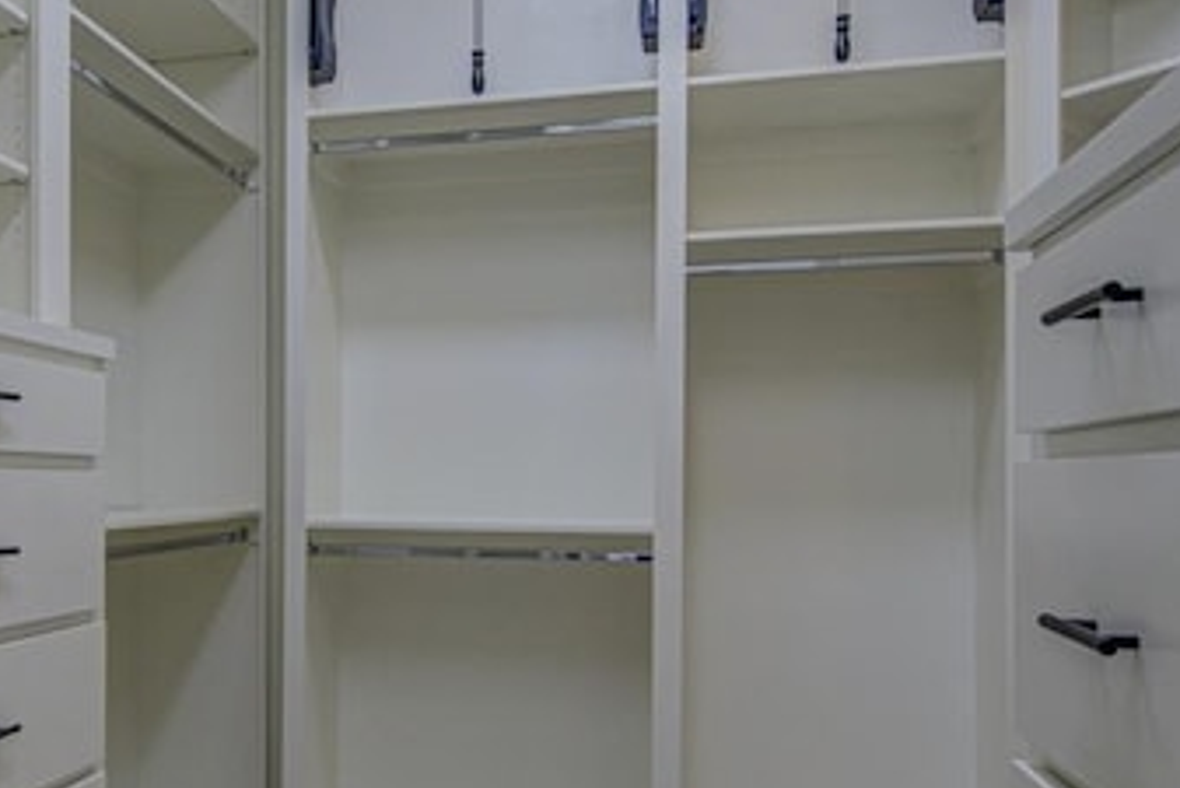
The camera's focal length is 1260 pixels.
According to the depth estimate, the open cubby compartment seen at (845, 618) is 9.4 feet from the camera.
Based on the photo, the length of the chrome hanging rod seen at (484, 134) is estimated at 2.5 feet.
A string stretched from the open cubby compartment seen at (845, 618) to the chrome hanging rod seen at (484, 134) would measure 4.5 feet.
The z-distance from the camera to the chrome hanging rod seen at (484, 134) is 9.2 feet.
